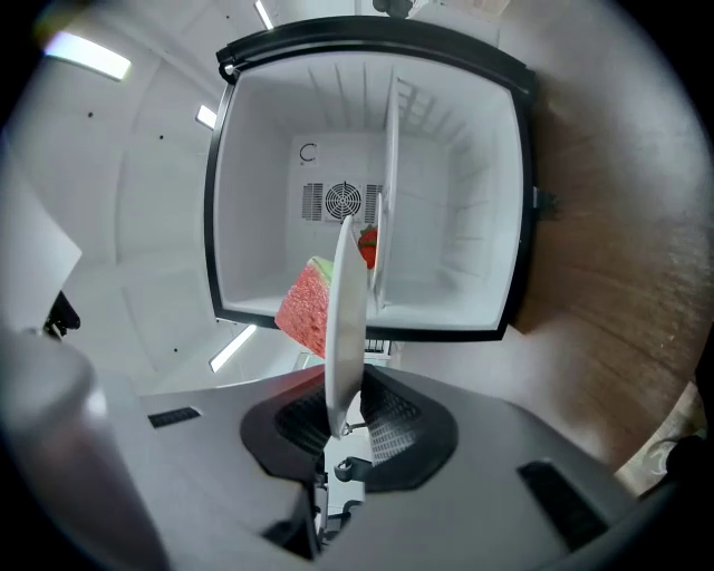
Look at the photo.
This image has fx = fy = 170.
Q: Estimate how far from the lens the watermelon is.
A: 12 cm
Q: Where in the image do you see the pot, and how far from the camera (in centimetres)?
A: not in this picture
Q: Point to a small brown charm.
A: no small brown charm in view
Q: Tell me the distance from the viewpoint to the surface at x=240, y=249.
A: 24 cm
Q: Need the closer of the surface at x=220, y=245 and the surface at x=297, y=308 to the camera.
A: the surface at x=297, y=308
